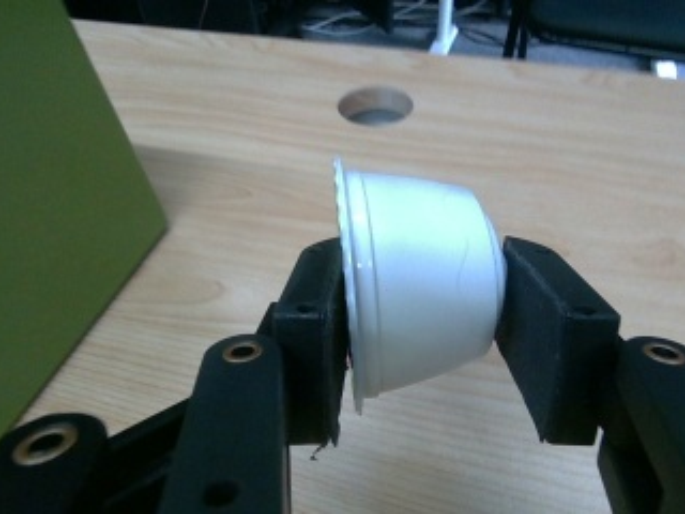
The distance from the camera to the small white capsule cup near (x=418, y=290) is 8.5 centimetres.
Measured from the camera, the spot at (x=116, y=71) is 36.9 centimetres away.
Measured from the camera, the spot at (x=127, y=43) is 40.3 centimetres away.
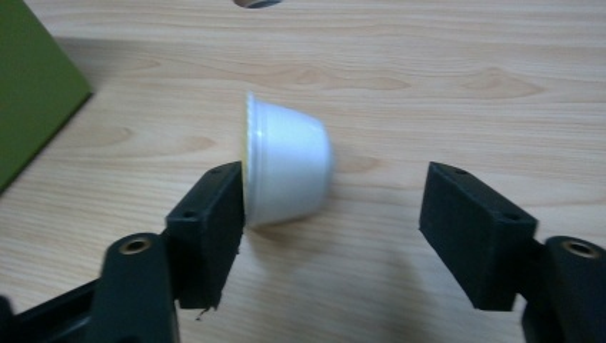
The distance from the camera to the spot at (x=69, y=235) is 13.7 centimetres.
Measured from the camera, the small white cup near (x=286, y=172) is 11.2 centimetres away.
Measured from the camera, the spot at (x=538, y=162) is 13.7 centimetres away.
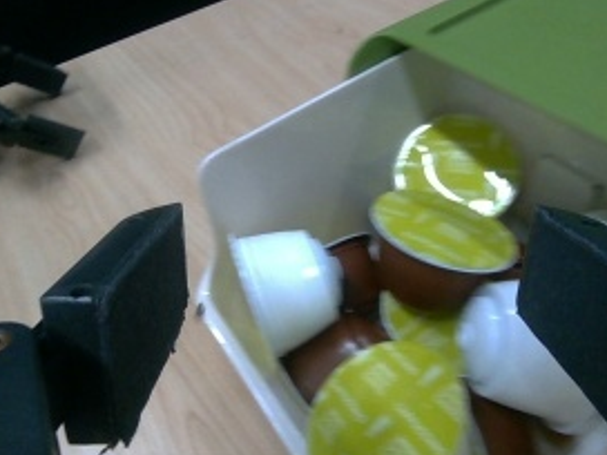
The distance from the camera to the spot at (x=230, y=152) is 17.7 centimetres.
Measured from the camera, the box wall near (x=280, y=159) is 19.2 centimetres away.
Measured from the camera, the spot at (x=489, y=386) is 15.8 centimetres away.
